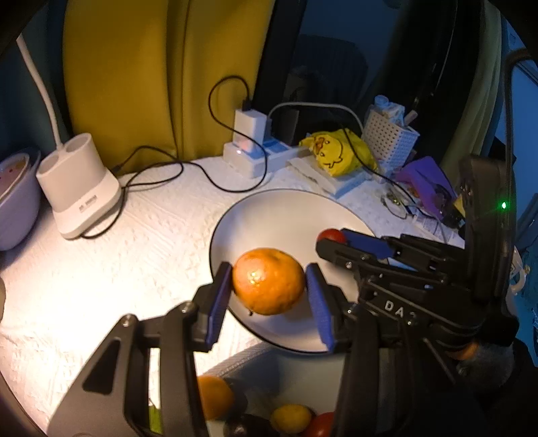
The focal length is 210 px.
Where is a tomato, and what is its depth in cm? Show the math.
Location: (331, 234)
Opposite edges: (318, 234), (344, 236)
Size in pixels = sqrt((344 - 318)^2 + (236 - 234)^2) = 26 px
Real size ≈ 2.4 cm
Distance from the camera = focal length * real size / size in pixels = 210 * 2.4 / 26 = 19.4 cm
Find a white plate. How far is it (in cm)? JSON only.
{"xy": [285, 215], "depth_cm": 23.4}
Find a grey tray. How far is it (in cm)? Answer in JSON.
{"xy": [255, 373], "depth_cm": 12.1}
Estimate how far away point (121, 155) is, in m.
0.23
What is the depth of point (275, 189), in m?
0.23
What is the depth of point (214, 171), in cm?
29.0
